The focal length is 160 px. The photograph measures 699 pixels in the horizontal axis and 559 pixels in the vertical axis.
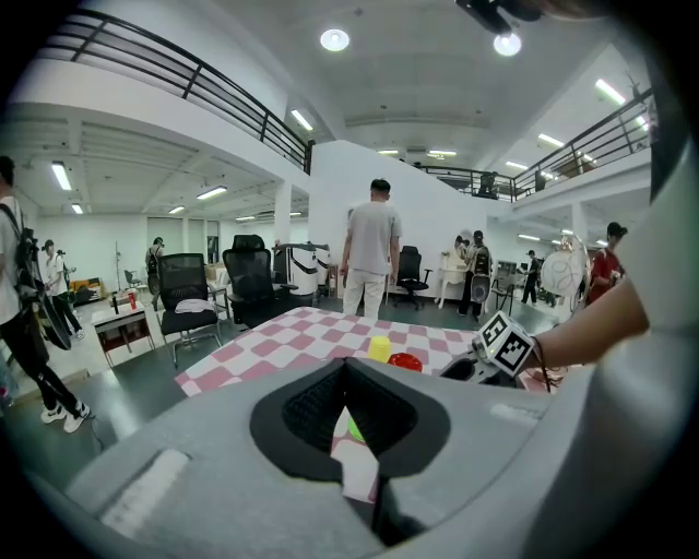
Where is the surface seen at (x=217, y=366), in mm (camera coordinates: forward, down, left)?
(335, 236, 326)

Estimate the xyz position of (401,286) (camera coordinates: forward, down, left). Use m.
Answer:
(3.223, 0.222, -1.166)

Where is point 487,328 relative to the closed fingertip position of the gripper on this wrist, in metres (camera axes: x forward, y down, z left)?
(0.132, 0.044, -0.259)

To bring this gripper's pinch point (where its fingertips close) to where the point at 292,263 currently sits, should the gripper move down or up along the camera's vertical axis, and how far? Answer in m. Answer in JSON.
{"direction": "up", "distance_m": 0.248}

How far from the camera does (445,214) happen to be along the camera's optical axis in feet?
9.62

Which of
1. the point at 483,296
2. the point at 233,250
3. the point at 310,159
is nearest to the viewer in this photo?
the point at 233,250

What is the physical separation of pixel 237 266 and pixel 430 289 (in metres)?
3.37

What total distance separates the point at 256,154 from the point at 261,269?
203.2 cm

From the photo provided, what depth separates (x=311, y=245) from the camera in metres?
2.75

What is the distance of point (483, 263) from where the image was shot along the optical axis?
7.817 feet

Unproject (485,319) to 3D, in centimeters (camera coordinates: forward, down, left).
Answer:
(231.4, 76.5, -247.5)

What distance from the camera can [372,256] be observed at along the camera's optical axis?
144.5 centimetres

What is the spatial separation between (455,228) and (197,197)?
5.91 m

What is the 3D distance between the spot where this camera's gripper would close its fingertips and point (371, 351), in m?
0.32

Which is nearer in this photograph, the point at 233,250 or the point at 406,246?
the point at 233,250

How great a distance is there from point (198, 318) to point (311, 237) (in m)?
2.97

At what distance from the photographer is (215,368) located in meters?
0.33

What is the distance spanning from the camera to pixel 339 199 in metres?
3.48

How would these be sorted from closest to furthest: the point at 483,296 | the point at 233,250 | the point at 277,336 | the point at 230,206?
1. the point at 277,336
2. the point at 233,250
3. the point at 483,296
4. the point at 230,206

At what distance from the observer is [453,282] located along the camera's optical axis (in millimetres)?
2736

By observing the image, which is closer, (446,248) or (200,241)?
(446,248)

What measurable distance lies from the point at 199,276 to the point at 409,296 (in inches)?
132.08

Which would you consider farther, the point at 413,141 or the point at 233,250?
the point at 413,141

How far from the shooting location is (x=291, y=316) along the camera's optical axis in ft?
2.25

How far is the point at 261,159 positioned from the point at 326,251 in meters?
2.10

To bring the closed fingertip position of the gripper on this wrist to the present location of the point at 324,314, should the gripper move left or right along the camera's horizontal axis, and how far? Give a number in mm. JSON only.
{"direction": "left", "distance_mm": 91}

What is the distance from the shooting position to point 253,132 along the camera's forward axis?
2.22m
